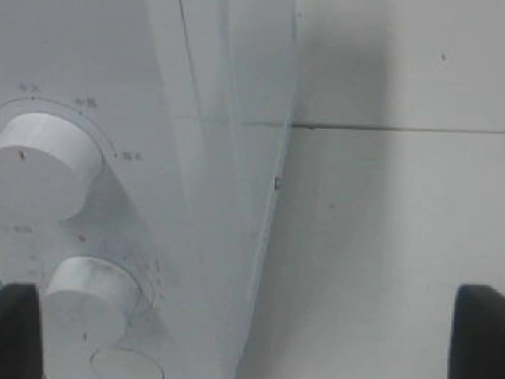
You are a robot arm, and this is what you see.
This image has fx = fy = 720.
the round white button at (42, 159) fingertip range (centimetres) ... 14
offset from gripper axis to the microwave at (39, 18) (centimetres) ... left by 6, up by 3
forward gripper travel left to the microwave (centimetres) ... 13
